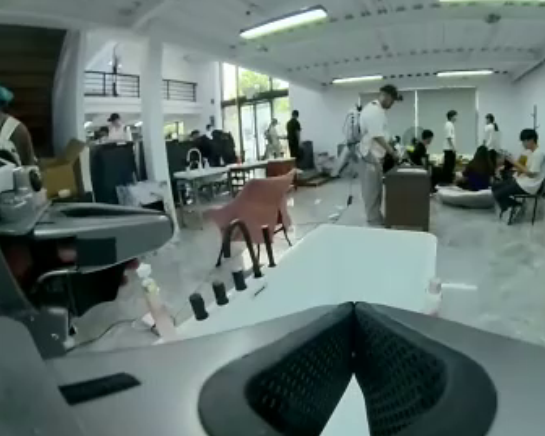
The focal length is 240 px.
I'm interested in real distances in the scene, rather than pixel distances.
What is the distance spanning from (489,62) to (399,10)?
8.006ft

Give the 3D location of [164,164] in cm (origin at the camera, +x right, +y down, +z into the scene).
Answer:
(-152.4, -70.2, 347.3)

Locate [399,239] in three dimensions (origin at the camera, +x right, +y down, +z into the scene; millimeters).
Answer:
(710, 137, 1269)

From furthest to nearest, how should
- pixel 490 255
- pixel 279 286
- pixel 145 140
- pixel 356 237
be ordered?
pixel 145 140
pixel 490 255
pixel 356 237
pixel 279 286

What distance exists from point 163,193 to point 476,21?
176.15 inches

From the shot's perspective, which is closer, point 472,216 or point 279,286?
point 279,286

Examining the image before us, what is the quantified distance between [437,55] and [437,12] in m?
1.948

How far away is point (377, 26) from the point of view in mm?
2495

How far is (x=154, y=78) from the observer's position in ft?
10.227

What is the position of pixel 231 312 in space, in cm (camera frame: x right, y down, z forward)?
(-16.1, 34.3, 92.8)

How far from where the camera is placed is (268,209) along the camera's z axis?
7.086 feet

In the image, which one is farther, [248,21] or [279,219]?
[248,21]

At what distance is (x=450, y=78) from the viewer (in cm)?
363.4

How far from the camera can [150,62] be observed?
298.5 centimetres

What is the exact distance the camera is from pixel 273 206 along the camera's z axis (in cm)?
217.4

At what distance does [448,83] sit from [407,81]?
2.968 ft

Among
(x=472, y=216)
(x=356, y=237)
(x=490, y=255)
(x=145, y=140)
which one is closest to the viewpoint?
(x=356, y=237)

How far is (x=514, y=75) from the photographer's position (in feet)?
9.251

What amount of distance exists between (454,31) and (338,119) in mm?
2918

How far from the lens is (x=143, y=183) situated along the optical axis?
299.1 cm

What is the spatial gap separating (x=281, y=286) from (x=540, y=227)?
125.04 inches

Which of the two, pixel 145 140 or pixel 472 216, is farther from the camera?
pixel 145 140

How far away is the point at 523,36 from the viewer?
1.859 m
